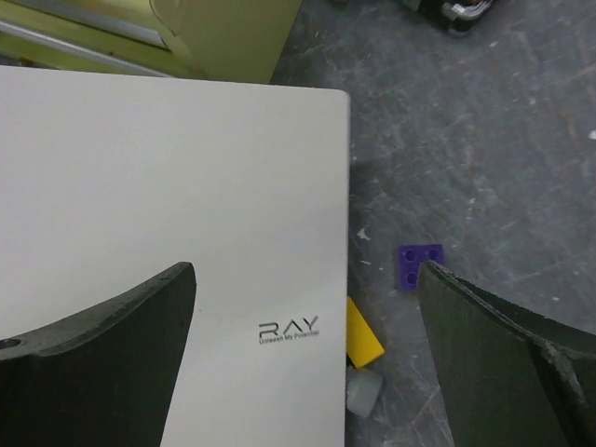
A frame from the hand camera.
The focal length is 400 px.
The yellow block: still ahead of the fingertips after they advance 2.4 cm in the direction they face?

Yep

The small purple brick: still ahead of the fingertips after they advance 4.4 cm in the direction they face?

Yep

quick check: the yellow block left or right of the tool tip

Right

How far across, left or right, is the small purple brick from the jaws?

Right by 7.4 cm

